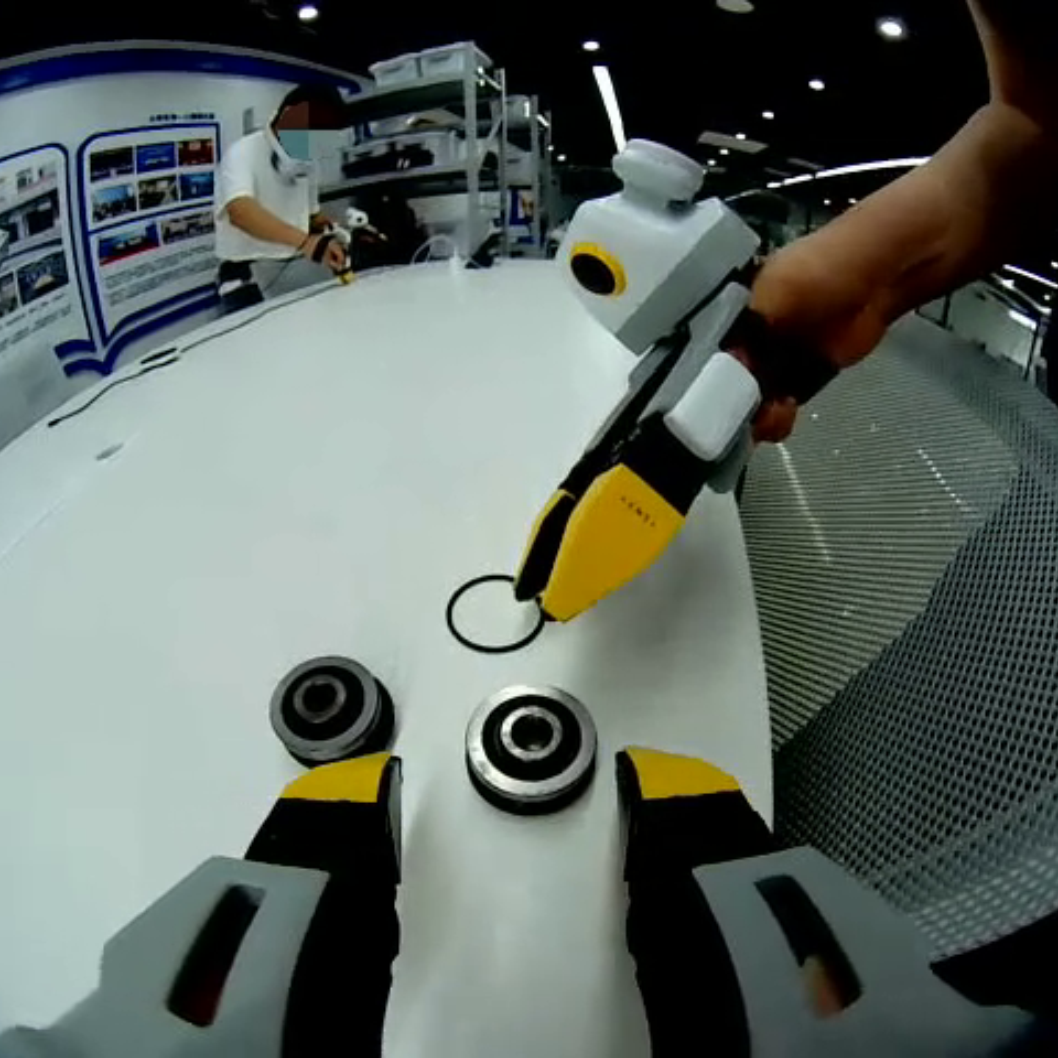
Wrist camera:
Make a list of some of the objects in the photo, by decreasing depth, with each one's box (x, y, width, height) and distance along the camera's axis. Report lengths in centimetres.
1. white storage bin: [507, 154, 29, 31], 260.4 cm
2. metal storage shelf: [320, 163, 180, 38], 200.8 cm
3. white storage bin: [395, 130, 70, 35], 179.7 cm
4. metal ball bearing: [269, 657, 126, 110], 14.3 cm
5. metal ball bearing: [465, 685, 132, 131], 13.4 cm

